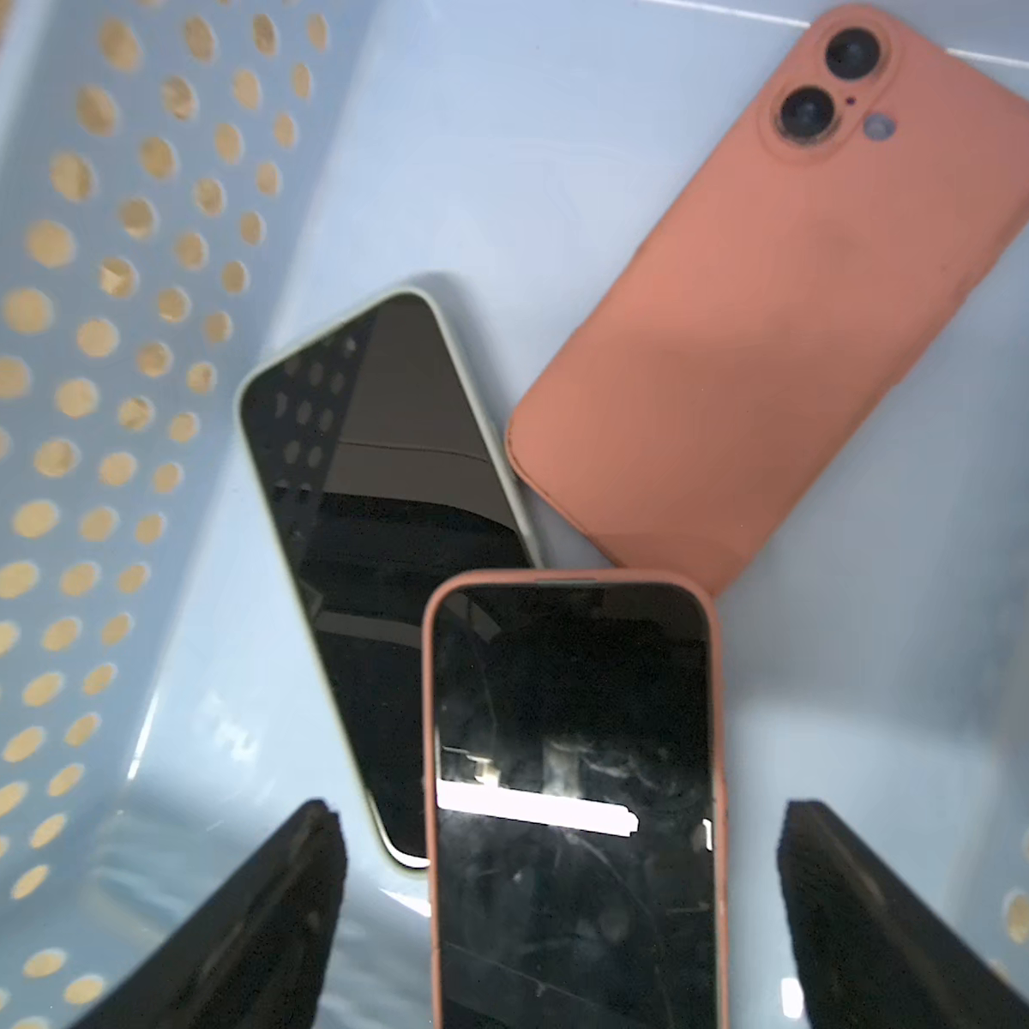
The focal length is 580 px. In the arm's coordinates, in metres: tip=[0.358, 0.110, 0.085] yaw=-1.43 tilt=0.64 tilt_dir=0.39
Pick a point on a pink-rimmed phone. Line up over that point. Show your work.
Pink-rimmed phone: at (571, 785)
Spot straight below the gripper: (601, 759)
Offset right in the image ≈ -0.008 m
Offset up in the image ≈ -0.006 m
Image right, in the arm's axes = (cos(yaw), sin(yaw)) = (cos(-1.43), sin(-1.43)) = (0.140, -0.990)
Image up, in the arm's axes = (-sin(yaw), cos(yaw)) = (0.990, 0.140)
Move = offset right × image right + offset up × image up = -0.008 × (0.140, -0.990) + (-0.006) × (0.990, 0.140) = (-0.007, 0.007) m
Goal = tip + move = (0.358, 0.110) + (-0.007, 0.007) = (0.351, 0.117) m
Distance to move = √((-0.007)² + 0.007²) = 0.010 m
Lined up to begin with (within 0.02 m)? 0.010 < 0.02, so yes
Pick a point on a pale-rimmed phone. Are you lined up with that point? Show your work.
Pale-rimmed phone: at (371, 517)
Spot straight below the gripper: (601, 759)
Offset right in the image ≈ -0.068 m
Offset up in the image ≈ 0.059 m
Image right, in the arm's axes = (cos(yaw), sin(yaw)) = (cos(-1.43), sin(-1.43)) = (0.140, -0.990)
Image up, in the arm's axes = (-sin(yaw), cos(yaw)) = (0.990, 0.140)
Move = offset right × image right + offset up × image up = -0.068 × (0.140, -0.990) + 0.059 × (0.990, 0.140) = (0.049, 0.076) m
Goal = tip + move = (0.358, 0.110) + (0.049, 0.076) = (0.407, 0.186) m
Distance to move = √(0.049² + 0.076²) = 0.090 m
Lined up (within 0.02 m)? 0.090 ≥ 0.02, so no
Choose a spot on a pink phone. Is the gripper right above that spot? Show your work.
Pink phone: at (780, 330)
Spot straight below the gripper: (601, 759)
Offset right in the image ≈ 0.048 m
Offset up in the image ≈ 0.103 m
Image right, in the arm's axes = (cos(yaw), sin(yaw)) = (cos(-1.43), sin(-1.43)) = (0.140, -0.990)
Image up, in the arm's axes = (-sin(yaw), cos(yaw)) = (0.990, 0.140)
Move = offset right × image right + offset up × image up = 0.048 × (0.140, -0.990) + 0.103 × (0.990, 0.140) = (0.109, -0.033) m
Goal = tip + move = (0.358, 0.110) + (0.109, -0.033) = (0.467, 0.077) m
Distance to move = √(0.109² + (-0.033)²) = 0.114 m
Lined up (within 0.02 m)? 0.114 ≥ 0.02, so no
